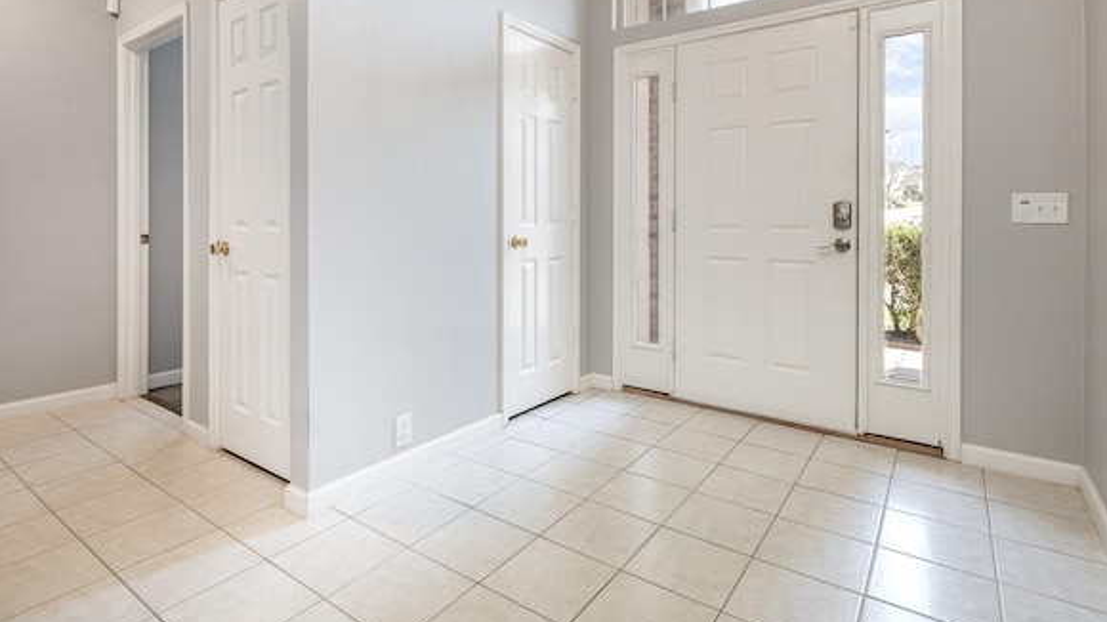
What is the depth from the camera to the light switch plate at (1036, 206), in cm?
233.6
